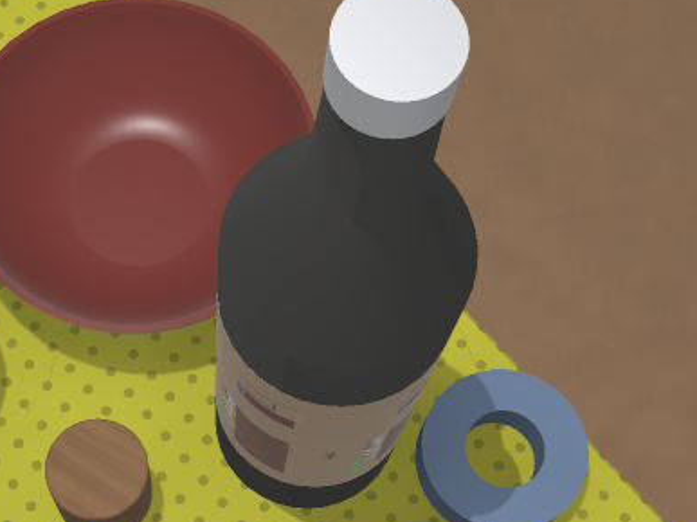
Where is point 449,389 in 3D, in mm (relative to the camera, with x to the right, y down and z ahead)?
(41, 53, 575)

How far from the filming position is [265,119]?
608 mm

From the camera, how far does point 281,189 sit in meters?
0.375

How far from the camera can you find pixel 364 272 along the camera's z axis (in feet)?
1.216

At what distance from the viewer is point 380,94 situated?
0.988 feet

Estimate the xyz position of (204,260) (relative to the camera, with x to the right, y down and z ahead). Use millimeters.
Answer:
(-62, -1, 601)

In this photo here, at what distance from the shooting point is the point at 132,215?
60.7 centimetres

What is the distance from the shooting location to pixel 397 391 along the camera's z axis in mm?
433

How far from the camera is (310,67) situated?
1.551 m

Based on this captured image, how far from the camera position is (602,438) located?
4.666 feet

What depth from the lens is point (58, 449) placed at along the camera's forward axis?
0.527 m
